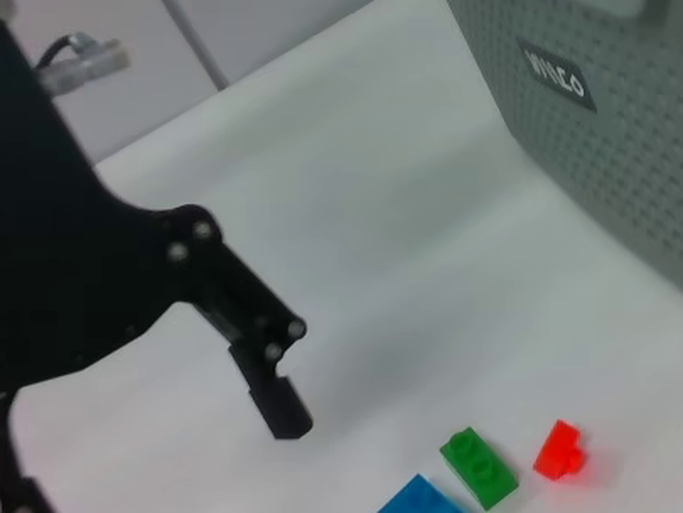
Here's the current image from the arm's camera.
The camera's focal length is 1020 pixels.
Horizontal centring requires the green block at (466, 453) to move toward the left.
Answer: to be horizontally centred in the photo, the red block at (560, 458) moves left.
